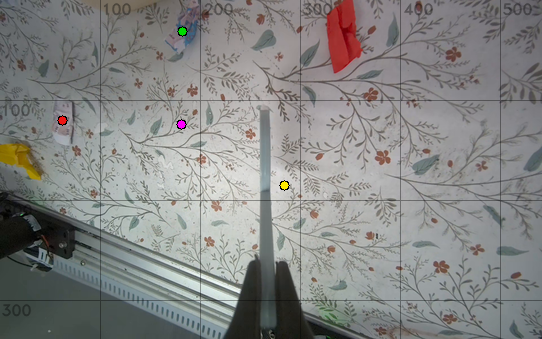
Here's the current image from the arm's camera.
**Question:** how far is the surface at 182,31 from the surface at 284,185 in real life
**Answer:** 243mm.

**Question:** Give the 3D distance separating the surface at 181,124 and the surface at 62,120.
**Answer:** 219mm.

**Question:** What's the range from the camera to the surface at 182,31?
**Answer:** 258mm.

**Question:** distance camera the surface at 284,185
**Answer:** 277mm.

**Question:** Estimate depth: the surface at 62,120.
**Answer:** 323mm.

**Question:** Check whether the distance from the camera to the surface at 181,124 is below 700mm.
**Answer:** Yes.

